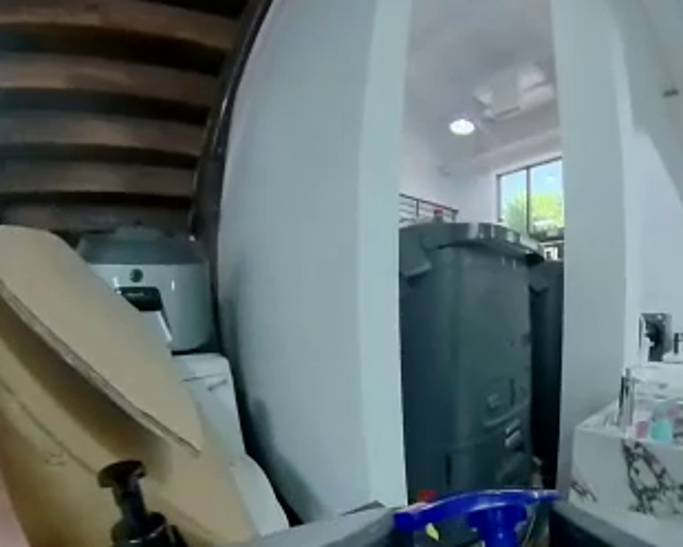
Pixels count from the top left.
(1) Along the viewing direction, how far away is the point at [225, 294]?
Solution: Maybe 78.9 inches.
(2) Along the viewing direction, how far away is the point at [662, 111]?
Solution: Maybe 71.1 inches.
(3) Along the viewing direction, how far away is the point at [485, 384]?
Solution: Maybe 31.5 inches.
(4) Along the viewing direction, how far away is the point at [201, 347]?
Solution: Maybe 47.7 inches.
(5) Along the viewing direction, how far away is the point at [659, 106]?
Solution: Maybe 70.2 inches.
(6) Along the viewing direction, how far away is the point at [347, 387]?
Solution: Maybe 25.7 inches.
